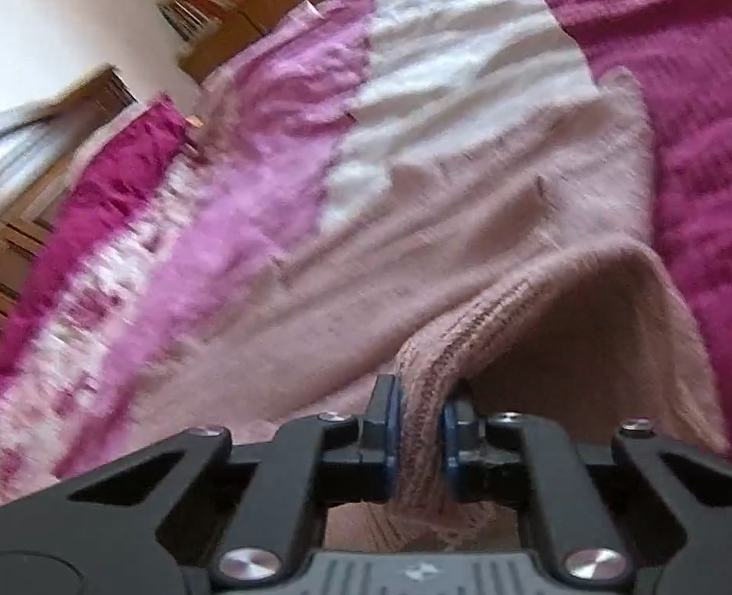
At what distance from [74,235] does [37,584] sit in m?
1.215

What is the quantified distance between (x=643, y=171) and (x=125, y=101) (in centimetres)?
223.5

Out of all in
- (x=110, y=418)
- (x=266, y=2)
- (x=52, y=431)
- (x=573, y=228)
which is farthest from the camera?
(x=266, y=2)

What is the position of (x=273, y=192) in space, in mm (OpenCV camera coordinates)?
(-122, -136, 753)

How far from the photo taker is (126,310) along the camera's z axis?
90.8 centimetres

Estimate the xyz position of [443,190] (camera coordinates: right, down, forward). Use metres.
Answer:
(0.053, -0.074, 0.398)

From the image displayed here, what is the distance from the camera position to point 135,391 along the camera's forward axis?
57.4 centimetres

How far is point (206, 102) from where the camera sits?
4.569 feet

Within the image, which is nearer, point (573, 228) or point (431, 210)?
point (573, 228)

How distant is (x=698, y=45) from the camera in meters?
0.292

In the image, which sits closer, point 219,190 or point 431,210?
point 431,210

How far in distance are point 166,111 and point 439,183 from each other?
1301mm

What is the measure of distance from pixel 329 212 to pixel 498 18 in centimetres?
29.8

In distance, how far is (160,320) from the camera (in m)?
0.723

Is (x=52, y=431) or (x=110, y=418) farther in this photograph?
(x=52, y=431)

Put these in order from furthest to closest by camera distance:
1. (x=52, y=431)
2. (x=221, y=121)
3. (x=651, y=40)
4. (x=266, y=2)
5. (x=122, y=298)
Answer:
(x=266, y=2), (x=221, y=121), (x=122, y=298), (x=52, y=431), (x=651, y=40)

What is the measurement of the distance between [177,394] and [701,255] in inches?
16.38

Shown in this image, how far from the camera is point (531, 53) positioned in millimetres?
459

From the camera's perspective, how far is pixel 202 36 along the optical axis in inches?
97.12

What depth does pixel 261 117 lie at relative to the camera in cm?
105.6

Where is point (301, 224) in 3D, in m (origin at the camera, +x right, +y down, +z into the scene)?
(-0.067, -0.074, 0.597)

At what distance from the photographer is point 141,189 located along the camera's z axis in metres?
1.301

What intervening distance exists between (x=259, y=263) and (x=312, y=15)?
832 millimetres
